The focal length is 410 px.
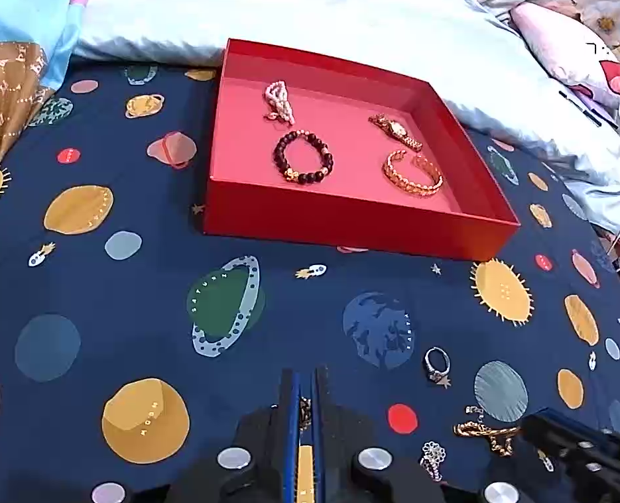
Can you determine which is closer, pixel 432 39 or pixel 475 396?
pixel 475 396

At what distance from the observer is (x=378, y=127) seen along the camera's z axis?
432 mm

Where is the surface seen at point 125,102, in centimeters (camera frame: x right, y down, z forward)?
(-17.8, -14.7, 35.0)

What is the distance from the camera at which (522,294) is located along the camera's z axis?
0.325 metres

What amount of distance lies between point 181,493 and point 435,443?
19.8 centimetres

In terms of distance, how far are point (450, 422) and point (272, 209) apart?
0.177m

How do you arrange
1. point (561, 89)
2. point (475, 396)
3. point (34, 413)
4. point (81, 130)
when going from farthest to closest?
point (561, 89) > point (81, 130) > point (475, 396) > point (34, 413)

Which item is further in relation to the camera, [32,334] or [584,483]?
[32,334]

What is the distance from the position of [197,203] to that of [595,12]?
56.88 inches

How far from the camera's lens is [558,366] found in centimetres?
28.5

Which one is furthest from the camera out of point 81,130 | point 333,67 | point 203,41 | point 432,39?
point 432,39

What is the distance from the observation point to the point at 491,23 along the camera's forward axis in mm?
1011

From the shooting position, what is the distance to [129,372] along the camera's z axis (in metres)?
0.197

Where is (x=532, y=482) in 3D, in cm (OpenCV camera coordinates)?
(15.2, 15.4, 21.4)

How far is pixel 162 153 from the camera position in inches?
12.28

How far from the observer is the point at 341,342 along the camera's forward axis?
0.247 m

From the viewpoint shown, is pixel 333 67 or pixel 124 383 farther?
pixel 333 67

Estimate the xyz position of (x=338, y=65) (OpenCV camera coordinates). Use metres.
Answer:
(0.032, -0.208, 0.422)

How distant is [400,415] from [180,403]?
0.418 feet

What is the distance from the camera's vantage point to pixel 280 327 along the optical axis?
0.242 metres

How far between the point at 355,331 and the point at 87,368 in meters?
0.163

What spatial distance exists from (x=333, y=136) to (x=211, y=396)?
27.9cm

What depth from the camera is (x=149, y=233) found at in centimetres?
25.8
